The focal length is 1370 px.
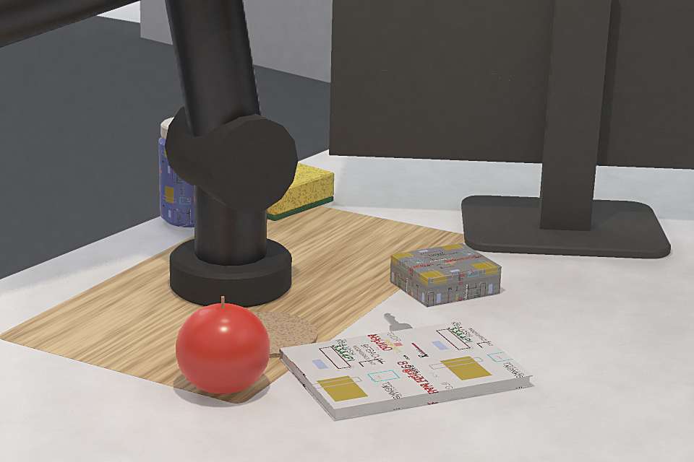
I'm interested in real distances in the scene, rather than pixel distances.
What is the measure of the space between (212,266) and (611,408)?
403 millimetres

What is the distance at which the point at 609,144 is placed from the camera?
58.78 inches

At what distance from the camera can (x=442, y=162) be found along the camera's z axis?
1765mm

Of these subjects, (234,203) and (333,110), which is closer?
(234,203)

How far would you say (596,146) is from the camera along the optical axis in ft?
4.813

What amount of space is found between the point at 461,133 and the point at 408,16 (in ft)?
0.466

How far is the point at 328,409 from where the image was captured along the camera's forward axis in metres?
1.099

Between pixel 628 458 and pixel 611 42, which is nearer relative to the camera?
pixel 628 458

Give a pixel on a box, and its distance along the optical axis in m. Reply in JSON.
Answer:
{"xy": [445, 274], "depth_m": 1.310}

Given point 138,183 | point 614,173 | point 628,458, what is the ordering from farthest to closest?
point 138,183 → point 614,173 → point 628,458

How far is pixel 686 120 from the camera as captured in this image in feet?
4.855

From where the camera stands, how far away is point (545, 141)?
1.479 metres

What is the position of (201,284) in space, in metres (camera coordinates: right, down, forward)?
(-0.136, 0.050, 1.287)

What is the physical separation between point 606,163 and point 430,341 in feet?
1.308

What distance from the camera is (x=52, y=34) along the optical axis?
7049mm

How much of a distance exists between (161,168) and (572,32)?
1.516ft

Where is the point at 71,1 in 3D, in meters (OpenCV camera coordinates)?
(-0.223, -0.187, 1.116)

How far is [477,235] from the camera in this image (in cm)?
147.6
